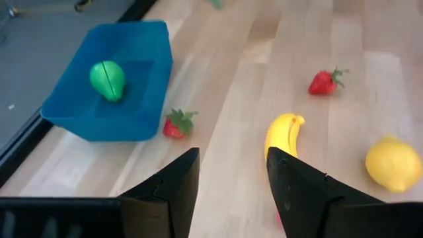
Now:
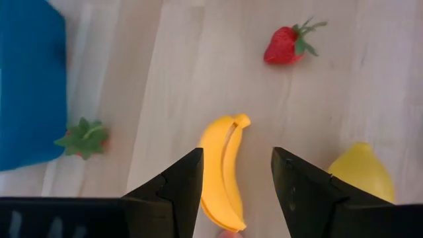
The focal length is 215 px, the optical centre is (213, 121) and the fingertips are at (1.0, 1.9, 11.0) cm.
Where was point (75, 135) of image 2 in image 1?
[174, 118]
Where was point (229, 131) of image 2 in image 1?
[290, 123]
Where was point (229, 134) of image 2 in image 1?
[291, 124]
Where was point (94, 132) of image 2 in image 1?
[186, 119]
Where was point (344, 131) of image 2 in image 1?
[371, 135]
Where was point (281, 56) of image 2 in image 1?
[321, 87]
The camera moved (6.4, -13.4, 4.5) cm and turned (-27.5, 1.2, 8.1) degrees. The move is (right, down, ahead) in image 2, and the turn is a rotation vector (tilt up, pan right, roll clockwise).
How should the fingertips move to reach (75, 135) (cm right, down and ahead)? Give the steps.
Match in image 1: (174, 118)
Lens distortion: small
With the camera's turn undone = (174, 118) rotated by (27.5, -1.2, -8.1) degrees = (156, 13)
Shift in y = 13 - 135 = -122 px
Pixels from centre = 13 - 121 = -108 px
Depth = (focal length · move down - pixels from centre · move ahead) / shift = (215 · (-13.4) - (-108) · 4.5) / (-122) = (-2881 - (-486)) / (-122) = -2395 / (-122) = 19.6 cm
Right of the camera ≈ -12.8 cm
Down from the camera ≈ 1.4 cm
Offset = (right, down, depth) - fingertips = (-12.8, 1.4, 19.6) - (1.0, 1.9, 11.0) = (-13.8, -0.5, 8.6) cm
If I closed now, would that point be between the fingertips? no
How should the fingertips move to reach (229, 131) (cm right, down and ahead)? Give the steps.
Match in image 1: (290, 123)
Lens distortion: small
With the camera's turn undone = (290, 123) rotated by (27.5, -1.2, -8.1) degrees = (286, 0)
Shift in y = 0 - 131 = -131 px
Pixels from centre = 0 - 121 = -121 px
Depth = (focal length · move down - pixels from centre · move ahead) / shift = (215 · (-13.4) - (-121) · 4.5) / (-131) = (-2881 - (-544.5)) / (-131) = -2336.5 / (-131) = 17.8 cm
Right of the camera = (x - centre x) · depth / focal length = (229 - 213) · 17.8 / 215 = 1.3 cm
Down from the camera = (y - centre y) · depth / focal length = (131 - 121) · 17.8 / 215 = 0.8 cm
Offset = (right, down, depth) - fingertips = (1.3, 0.8, 17.8) - (1.0, 1.9, 11.0) = (0.3, -1.1, 6.8) cm
If I closed now, would that point be between the fingertips? no
